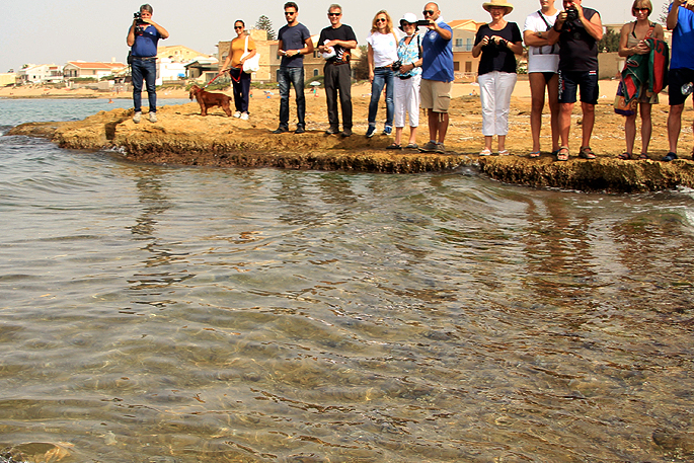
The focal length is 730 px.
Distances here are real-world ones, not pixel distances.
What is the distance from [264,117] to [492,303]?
12.8 meters

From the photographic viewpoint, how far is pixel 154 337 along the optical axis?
4213 mm

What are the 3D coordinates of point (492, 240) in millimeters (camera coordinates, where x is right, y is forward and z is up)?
(1354, 6839, -85)

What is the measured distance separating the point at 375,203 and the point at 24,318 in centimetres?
466

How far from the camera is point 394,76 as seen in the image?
10.8 meters

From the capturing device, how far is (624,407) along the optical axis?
3.45 metres

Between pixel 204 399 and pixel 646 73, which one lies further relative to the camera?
pixel 646 73

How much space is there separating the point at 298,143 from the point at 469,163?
322 centimetres

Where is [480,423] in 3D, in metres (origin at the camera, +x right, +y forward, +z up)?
(0.59, 3.26, -0.86)

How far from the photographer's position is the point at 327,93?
38.3ft

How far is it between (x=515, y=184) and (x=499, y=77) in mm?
1414

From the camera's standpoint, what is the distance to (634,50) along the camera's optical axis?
28.7ft

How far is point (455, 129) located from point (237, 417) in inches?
459

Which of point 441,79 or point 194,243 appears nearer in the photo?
point 194,243

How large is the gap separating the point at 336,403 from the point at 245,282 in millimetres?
2020

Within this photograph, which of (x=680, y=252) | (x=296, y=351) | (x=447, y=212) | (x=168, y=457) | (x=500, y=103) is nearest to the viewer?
(x=168, y=457)

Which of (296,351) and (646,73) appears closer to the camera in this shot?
(296,351)

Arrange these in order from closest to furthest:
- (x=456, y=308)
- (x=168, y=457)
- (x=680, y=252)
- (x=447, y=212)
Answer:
(x=168, y=457), (x=456, y=308), (x=680, y=252), (x=447, y=212)

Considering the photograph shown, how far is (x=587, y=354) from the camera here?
13.4 feet

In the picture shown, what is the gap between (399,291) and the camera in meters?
5.18

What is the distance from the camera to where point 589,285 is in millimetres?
5440

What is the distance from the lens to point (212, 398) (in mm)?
3496

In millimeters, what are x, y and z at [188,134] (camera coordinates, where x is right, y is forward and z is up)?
(-2885, 13124, 1772)
